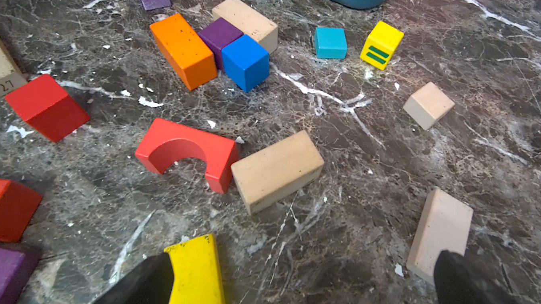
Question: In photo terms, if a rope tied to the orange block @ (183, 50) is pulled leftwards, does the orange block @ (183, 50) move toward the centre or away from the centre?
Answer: away from the centre

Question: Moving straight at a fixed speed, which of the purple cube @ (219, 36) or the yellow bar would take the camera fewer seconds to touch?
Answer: the yellow bar

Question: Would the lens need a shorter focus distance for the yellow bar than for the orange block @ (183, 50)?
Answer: yes

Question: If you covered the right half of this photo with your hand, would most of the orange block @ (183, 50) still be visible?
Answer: yes

